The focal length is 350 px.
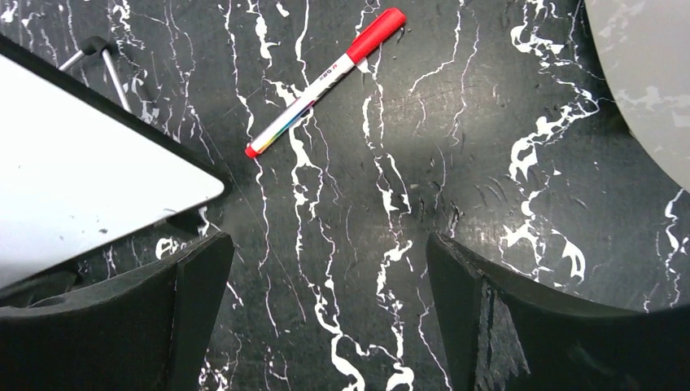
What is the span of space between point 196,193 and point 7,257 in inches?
6.35

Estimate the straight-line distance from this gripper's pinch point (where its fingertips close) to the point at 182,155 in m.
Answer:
0.11

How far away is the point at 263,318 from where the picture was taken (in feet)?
0.95

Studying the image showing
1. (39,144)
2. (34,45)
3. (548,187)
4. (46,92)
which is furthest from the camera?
(34,45)

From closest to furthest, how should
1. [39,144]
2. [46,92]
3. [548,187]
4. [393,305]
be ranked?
[46,92] < [39,144] < [548,187] < [393,305]

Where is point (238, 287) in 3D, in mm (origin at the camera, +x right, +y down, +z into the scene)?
(-88, 73, 290)

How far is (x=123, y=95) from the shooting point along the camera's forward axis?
28.2cm

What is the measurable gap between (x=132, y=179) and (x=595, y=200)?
28.3 cm

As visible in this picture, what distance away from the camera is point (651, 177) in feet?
0.69

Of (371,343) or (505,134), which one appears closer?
(505,134)

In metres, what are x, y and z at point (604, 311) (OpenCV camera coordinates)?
(0.045, 0.019, 0.060)

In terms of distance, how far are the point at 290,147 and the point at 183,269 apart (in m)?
0.17

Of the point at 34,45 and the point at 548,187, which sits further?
the point at 34,45

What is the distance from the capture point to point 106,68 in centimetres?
28.3

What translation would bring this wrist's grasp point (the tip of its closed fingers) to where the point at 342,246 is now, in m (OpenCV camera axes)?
(0.006, 0.017, 0.114)

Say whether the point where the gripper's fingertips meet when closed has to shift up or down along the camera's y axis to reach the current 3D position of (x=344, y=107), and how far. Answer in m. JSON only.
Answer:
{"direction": "up", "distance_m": 0.081}

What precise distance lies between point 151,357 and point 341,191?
0.599 ft

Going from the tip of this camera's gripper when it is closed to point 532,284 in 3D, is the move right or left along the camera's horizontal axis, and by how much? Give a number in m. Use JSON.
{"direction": "right", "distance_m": 0.055}

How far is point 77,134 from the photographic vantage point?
16.8 cm

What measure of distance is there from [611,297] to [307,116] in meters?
0.24

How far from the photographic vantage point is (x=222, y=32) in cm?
25.5

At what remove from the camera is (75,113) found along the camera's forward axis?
0.16 m

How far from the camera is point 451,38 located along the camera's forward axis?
8.73 inches

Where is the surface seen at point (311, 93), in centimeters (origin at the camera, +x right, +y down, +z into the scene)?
(-2.3, -7.2, 23.9)

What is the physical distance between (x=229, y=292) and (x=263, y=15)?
0.21 meters

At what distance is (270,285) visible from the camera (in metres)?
0.28

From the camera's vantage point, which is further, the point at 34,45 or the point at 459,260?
the point at 34,45
